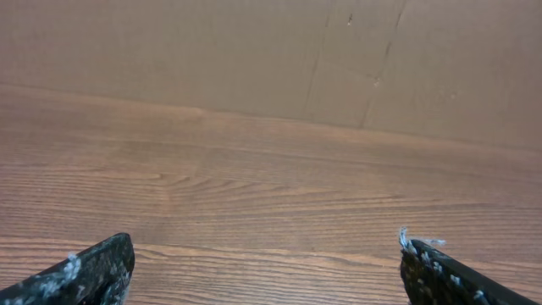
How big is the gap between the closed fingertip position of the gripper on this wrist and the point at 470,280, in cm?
5.7

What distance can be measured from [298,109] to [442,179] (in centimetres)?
31.8

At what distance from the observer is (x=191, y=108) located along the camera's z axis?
59.0 cm

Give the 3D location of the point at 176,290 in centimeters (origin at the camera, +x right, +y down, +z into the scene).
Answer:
(-8.6, 12.4, 24.8)

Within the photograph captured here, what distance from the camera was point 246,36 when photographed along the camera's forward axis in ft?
1.779

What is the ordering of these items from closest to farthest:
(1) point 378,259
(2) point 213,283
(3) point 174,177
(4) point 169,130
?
1. (2) point 213,283
2. (1) point 378,259
3. (3) point 174,177
4. (4) point 169,130

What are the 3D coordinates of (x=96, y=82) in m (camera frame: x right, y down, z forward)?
(-0.362, -0.145, 0.563)

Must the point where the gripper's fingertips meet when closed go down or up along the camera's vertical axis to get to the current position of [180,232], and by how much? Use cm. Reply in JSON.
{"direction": "down", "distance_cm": 5.5}

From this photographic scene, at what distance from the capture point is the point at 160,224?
0.309 meters

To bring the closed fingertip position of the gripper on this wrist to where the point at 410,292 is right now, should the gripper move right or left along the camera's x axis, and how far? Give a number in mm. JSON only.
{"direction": "right", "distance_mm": 47}

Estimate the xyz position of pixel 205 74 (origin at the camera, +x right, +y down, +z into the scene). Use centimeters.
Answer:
(-13.8, -16.3, 57.1)

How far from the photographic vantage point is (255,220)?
34.0 cm

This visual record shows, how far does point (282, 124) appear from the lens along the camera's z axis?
0.601 meters

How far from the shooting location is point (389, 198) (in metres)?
0.426

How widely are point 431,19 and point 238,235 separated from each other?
1.852 feet

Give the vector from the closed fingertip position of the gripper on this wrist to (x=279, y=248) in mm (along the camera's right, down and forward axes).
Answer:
(9, 73, 213)

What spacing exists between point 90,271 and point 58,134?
463 mm

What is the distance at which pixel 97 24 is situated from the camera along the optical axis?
0.512 metres

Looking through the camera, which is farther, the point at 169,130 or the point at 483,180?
the point at 483,180

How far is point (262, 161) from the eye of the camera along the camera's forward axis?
458 millimetres

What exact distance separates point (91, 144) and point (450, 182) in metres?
0.612

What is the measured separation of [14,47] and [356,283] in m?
0.711

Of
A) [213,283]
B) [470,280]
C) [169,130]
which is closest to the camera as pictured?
[470,280]

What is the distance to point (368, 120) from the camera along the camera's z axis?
0.654 metres

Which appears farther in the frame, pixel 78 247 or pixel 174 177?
pixel 174 177

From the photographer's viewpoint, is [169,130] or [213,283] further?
[169,130]

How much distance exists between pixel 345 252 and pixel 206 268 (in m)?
0.157
